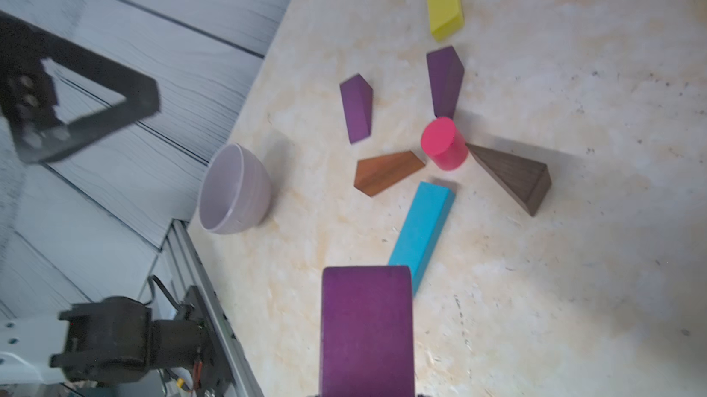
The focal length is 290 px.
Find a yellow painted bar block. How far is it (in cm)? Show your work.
Location: (446, 18)
Edges: (428, 5), (460, 1)
Apparent span = √((460 − 428)² + (5 − 1)²) = 32 px
Actual span ≈ 3.1 cm
Depth = focal length × actual span ÷ apparent span = 290 × 3.1 ÷ 32 = 28.1 cm
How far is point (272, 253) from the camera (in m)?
0.385
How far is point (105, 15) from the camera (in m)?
0.472
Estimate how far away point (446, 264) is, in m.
0.234
